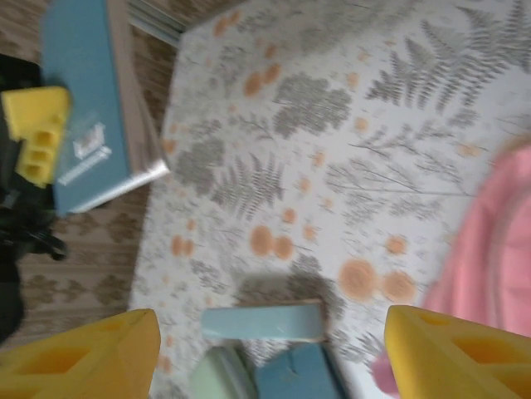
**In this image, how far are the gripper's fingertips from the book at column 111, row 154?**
127mm

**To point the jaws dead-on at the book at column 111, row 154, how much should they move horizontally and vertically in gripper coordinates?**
left: 82mm, up: 22mm

